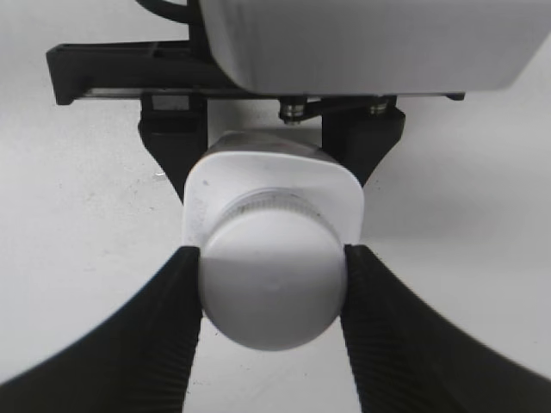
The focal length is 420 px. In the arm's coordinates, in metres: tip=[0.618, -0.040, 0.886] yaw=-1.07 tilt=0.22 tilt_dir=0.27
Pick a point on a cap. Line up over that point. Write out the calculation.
Cap: at (273, 288)
Where the gripper would land: (273, 279)
Gap right in the image: about -0.001 m
Gap up in the image: about 0.004 m
Image right, in the arm's axes = (cos(yaw), sin(yaw)) = (cos(-1.07), sin(-1.07)) = (0.480, -0.877)
Image up, in the arm's axes = (-sin(yaw), cos(yaw)) = (0.877, 0.480)
Move = gap right * image right + gap up * image up = -0.001 * (0.480, -0.877) + 0.004 * (0.877, 0.480) = (0.003, 0.003) m
Goal = tip + move = (0.618, -0.040) + (0.003, 0.003) = (0.621, -0.037) m
Distance to move = sqrt(0.003^2 + 0.003^2) = 0.004 m
Already lined up (within 0.02 m)? 0.004 < 0.02, so yes
